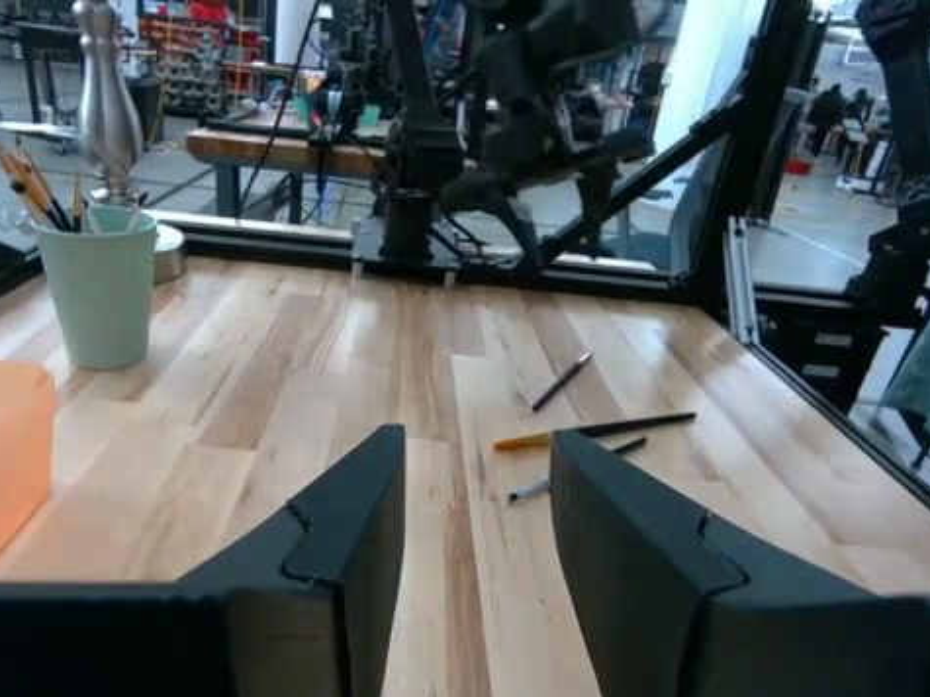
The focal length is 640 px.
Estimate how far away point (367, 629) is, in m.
0.071
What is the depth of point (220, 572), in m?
0.062
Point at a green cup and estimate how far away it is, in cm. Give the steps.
Pixel: (98, 265)
Edges: (53, 303), (151, 275)
Apparent size = sqrt((151 - 53)^2 + (303 - 275)^2) = 102 px
Real size: about 6.9 cm
Distance = focal length * real size / apparent size = 640 * 6.9 / 102 = 43.3 cm
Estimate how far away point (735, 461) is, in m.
0.458
